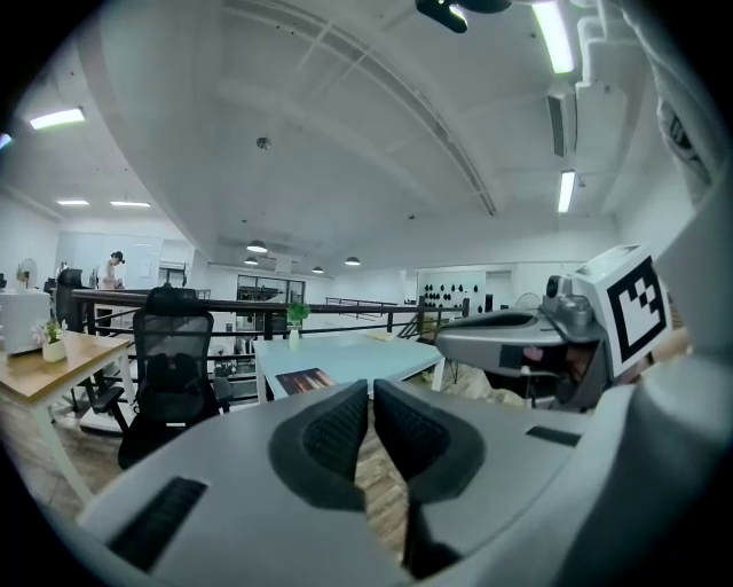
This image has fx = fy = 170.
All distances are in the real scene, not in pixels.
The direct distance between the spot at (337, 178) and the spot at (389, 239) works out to 2.7 m.
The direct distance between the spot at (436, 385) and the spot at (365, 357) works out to 0.7 m.
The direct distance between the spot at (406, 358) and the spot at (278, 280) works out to 7.0 m.
